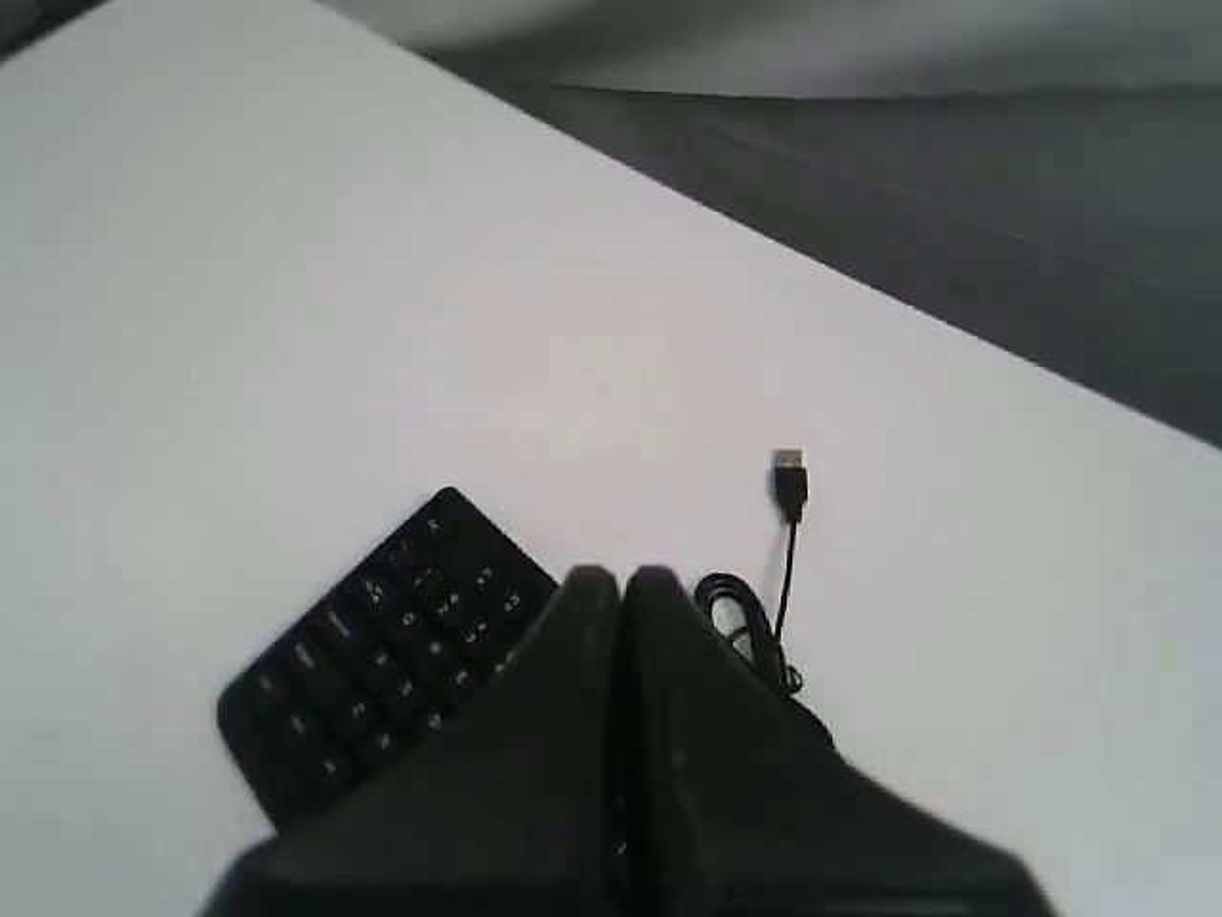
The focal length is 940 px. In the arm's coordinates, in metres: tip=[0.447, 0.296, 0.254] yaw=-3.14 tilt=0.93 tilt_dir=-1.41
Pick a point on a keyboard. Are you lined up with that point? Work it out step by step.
Keyboard: at (384, 652)
Spot straight below the gripper: (746, 900)
Gap right in the picture ≈ -0.146 m
Gap up in the picture ≈ 0.093 m
Picture right, in the arm's axes = (cos(yaw), sin(yaw)) = (cos(-3.14), sin(-3.14)) = (-1.000, -0.002)
Picture up, in the arm's axes = (-sin(yaw), cos(yaw)) = (0.002, -1.000)
Move = gap right × picture right + gap up × picture up = -0.146 × (-1.000, -0.002) + 0.093 × (0.002, -1.000) = (0.146, -0.093) m
New position = tip + move = (0.447, 0.296) + (0.146, -0.093) = (0.593, 0.203) m
Length of the move = √(0.146² + (-0.093)²) = 0.173 m
Lined up (within 0.02 m)? 0.173 ≥ 0.02, so no
